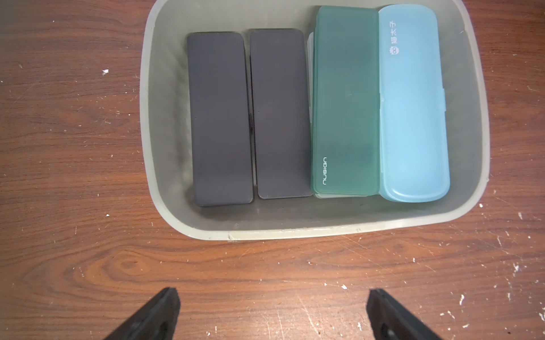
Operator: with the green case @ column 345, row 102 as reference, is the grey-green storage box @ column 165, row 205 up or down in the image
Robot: Down
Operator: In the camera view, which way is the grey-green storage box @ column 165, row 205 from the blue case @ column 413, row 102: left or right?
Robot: Left
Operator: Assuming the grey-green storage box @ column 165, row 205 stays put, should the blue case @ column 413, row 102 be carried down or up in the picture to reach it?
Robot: Down
